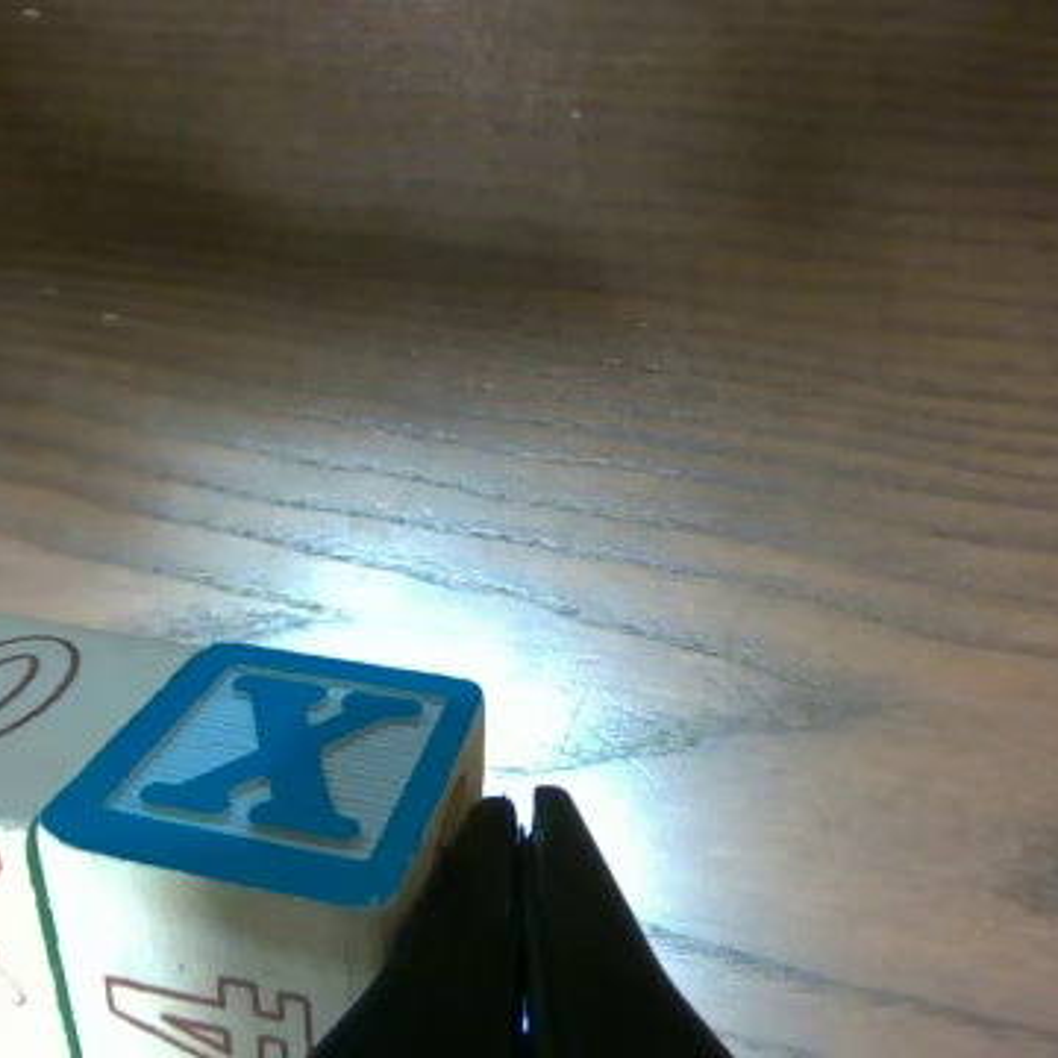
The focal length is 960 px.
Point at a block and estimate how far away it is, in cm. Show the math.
Pixel: (242, 836)
Endpoints: (36, 852), (436, 852)
Span in the image = 436 − 36 = 400 px
Real span ≈ 3.4 cm
Depth = focal length × real span / span in the image = 960 × 3.4 / 400 = 8.2 cm
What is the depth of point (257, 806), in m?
0.084
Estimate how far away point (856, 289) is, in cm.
17.2
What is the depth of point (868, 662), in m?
0.185
